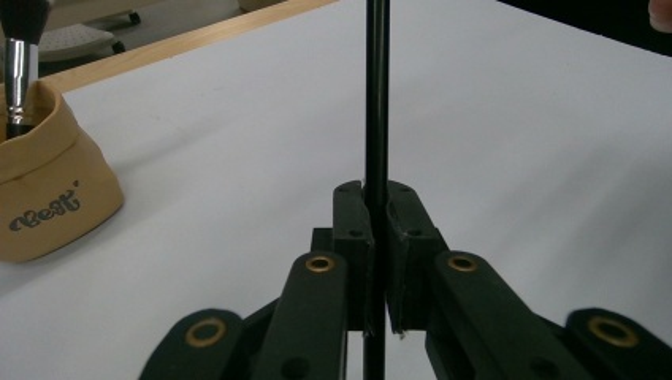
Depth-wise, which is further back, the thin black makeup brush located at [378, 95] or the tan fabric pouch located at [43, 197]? tan fabric pouch
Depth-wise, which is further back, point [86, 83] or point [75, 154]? point [86, 83]
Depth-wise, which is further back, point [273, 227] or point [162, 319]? point [273, 227]
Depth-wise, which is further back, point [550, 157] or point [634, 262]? point [550, 157]
